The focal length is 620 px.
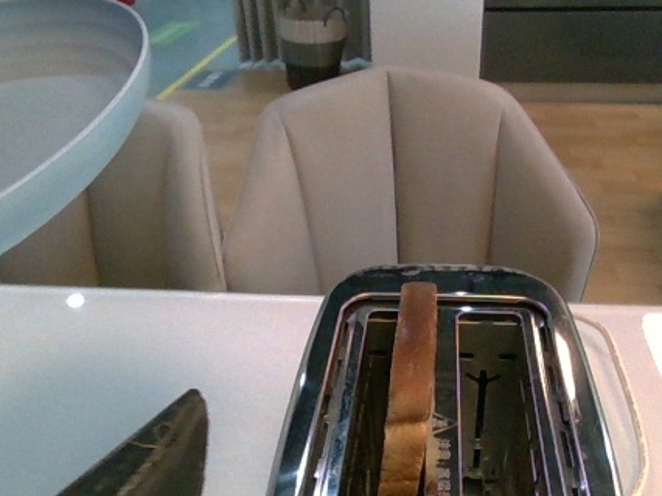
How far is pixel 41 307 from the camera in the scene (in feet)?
2.476

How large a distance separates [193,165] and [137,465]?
0.752 metres

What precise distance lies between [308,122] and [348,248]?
18.0 centimetres

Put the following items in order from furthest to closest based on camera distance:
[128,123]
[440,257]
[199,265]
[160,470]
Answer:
[440,257], [199,265], [128,123], [160,470]

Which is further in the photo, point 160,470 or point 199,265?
point 199,265

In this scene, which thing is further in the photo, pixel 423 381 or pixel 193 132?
pixel 193 132

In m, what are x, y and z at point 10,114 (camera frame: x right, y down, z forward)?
(-0.145, -0.061, 0.299)

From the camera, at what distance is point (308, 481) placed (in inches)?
10.46

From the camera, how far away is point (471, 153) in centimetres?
85.3

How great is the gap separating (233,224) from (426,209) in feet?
0.888

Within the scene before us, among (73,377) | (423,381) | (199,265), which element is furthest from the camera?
(199,265)

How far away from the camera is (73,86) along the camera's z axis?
296mm

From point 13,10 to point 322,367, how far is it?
230 mm

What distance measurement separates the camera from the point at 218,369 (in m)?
0.632

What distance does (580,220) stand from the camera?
79.6cm

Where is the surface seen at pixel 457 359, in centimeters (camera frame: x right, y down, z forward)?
(6.7, 5.9, 32.1)

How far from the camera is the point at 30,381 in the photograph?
63.8 cm

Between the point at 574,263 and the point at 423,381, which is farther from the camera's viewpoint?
the point at 574,263

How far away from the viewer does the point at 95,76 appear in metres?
0.293

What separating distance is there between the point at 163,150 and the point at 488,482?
0.585 metres

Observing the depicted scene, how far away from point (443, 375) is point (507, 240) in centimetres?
58.8

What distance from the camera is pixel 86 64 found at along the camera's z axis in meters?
0.300

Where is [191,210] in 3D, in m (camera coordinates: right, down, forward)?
(-0.171, -0.046, 0.793)
